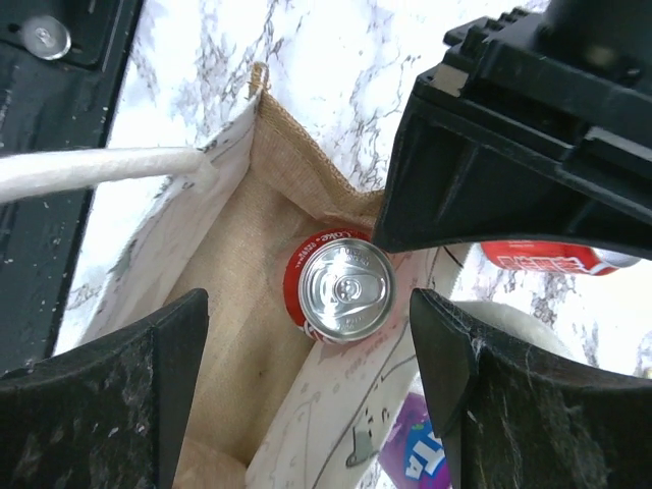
Q1. In terms of depth, which comes first from the camera: the point at column 75, row 393 or the point at column 11, row 221? Reply in plain English.
A1. The point at column 75, row 393 is the nearer one.

Q2. In terms of depth, which comes first from the camera: the point at column 346, row 406 or the point at column 230, row 23? Reply in plain English.
A2. The point at column 346, row 406 is the nearer one.

Q3. In terms of depth, which comes first from the camera: the point at column 492, row 247 or the point at column 408, row 447? Reply in plain English.
A3. The point at column 408, row 447 is the nearer one.

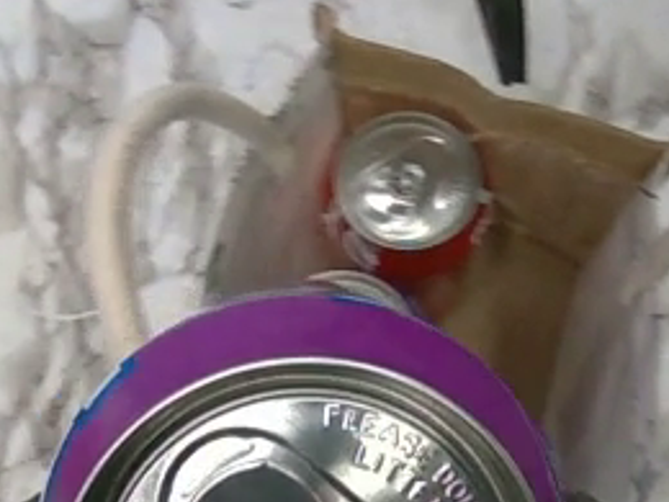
Q4. In terms of depth, which comes first from the camera: the point at column 659, row 181 or the point at column 50, row 392? Reply in plain English.
A4. The point at column 659, row 181 is the nearer one.

Q5. In terms of depth, which comes first from the camera: the point at column 400, row 487 or the point at column 32, row 176? Reply in plain English.
A5. The point at column 400, row 487 is the nearer one.

